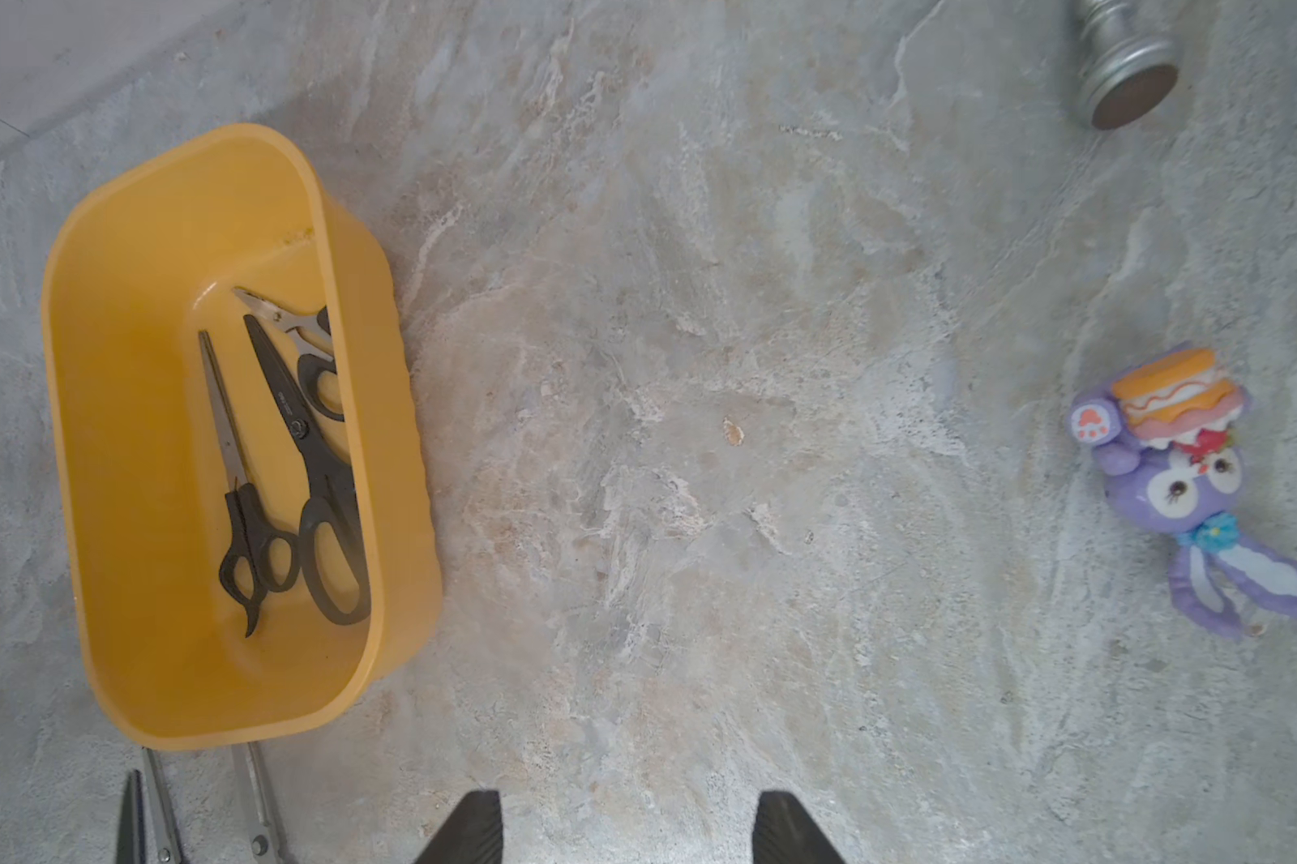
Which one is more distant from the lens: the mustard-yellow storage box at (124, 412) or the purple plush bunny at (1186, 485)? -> mustard-yellow storage box
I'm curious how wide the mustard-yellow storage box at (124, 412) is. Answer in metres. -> 0.169
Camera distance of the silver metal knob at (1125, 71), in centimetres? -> 19.1
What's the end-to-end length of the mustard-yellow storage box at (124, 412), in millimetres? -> 249
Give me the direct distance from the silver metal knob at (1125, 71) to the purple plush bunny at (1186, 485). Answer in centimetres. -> 13.6
